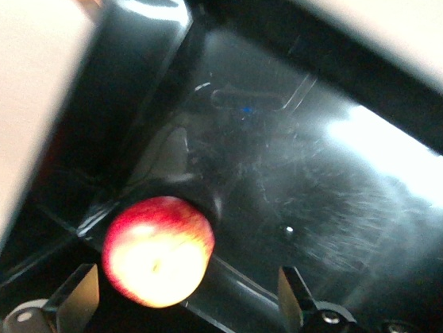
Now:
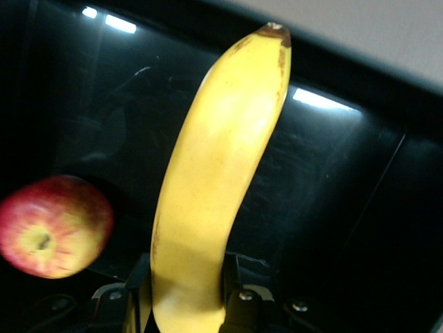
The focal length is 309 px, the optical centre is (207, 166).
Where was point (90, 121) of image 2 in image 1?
[209, 148]
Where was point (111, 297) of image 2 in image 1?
on the gripper
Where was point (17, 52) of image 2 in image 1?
[159, 69]
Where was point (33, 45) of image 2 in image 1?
[175, 65]
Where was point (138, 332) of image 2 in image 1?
on the gripper
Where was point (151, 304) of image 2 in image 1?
on the gripper
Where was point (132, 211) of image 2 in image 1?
[226, 244]
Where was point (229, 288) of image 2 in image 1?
on the gripper
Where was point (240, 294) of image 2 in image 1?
on the gripper
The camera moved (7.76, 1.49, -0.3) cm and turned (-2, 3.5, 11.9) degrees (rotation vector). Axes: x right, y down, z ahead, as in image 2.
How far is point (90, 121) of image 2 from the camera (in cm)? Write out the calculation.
Match in image 1: (209, 148)
Lens distortion: small
Corrected for the turn = (209, 148) rotated by (2, -3.5, -11.9) degrees = (185, 139)
Parallax in x = 185 - 90 = 95 px
Pixels from centre = 185 - 207 = -22 px
Depth = (focal length * move right - pixels from centre * move ahead) / parallax = (309 * 7.76 - (-22) * (-0.3)) / 95 = (2397.84 - 6.6) / 95 = 2391.24 / 95 = 25.2 cm
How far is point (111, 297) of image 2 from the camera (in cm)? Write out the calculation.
Match in image 1: it moves with the camera, so can't triangulate
Estimated depth ≈ 11.7 cm
